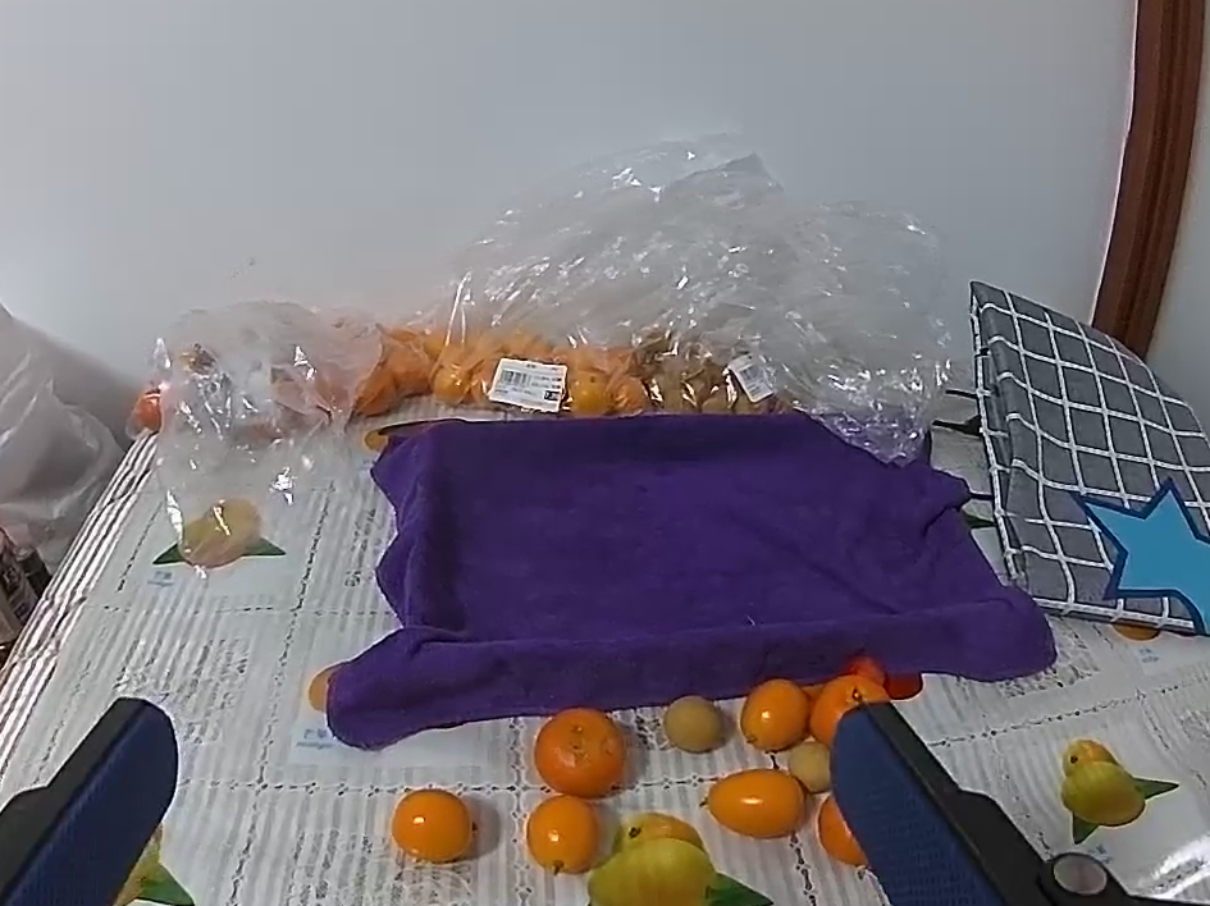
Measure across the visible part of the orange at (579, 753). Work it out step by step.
True span ≈ 4.0 cm
Edge pixels: (534, 753), (625, 753)
Apparent span = 625 − 534 = 91 px
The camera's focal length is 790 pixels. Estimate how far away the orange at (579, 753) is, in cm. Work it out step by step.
Distance = focal length × true span / apparent span = 790 × 4.0 / 91 = 34.7 cm
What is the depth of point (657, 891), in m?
0.295
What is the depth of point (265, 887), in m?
0.299
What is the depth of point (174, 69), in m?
0.564
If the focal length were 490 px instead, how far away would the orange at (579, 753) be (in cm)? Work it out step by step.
Distance = focal length × true span / apparent span = 490 × 4.0 / 91 = 21.5 cm
